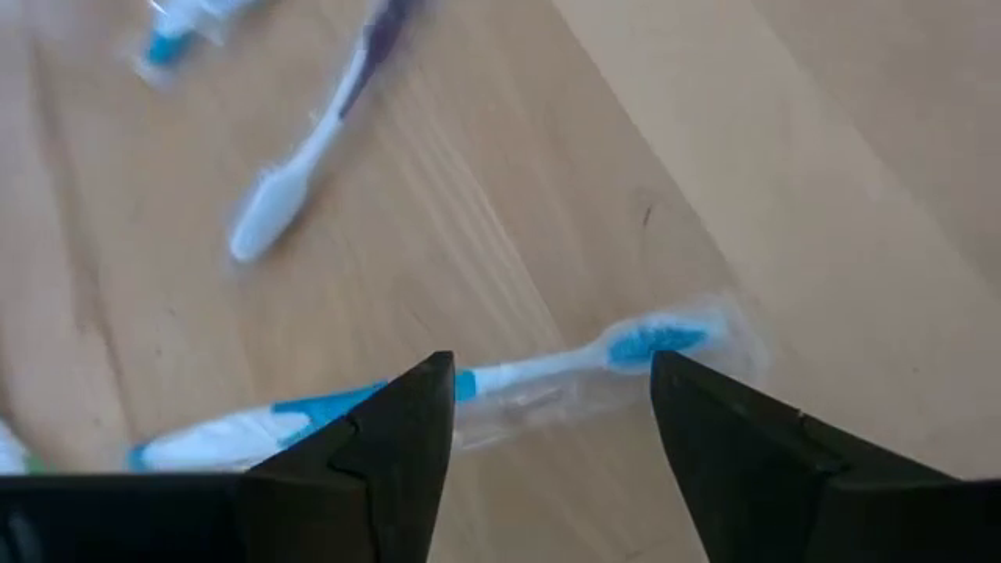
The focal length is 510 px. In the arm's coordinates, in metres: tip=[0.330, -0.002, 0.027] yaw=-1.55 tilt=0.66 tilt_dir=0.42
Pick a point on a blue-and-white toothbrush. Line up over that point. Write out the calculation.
Blue-and-white toothbrush: pixel (537, 368)
Going straight down, the gripper lands at: (572, 376)
Offset right in the image ≈ -0.009 m
Offset up in the image ≈ 0.002 m
Image right, in the arm's axes = (cos(yaw), sin(yaw)) = (cos(-1.55), sin(-1.55)) = (0.021, -1.000)
Image up, in the arm's axes = (-sin(yaw), cos(yaw)) = (1.000, 0.021)
Move = offset right · image right + offset up · image up = -0.009 · (0.021, -1.000) + 0.002 · (1.000, 0.021) = (0.002, 0.009) m
New position = tip + move = (0.330, -0.002) + (0.002, 0.009) = (0.332, 0.007) m
Length of the move = √(0.002² + 0.009²) = 0.009 m
Lined up already (within 0.02 m)? 0.009 < 0.02, so yes
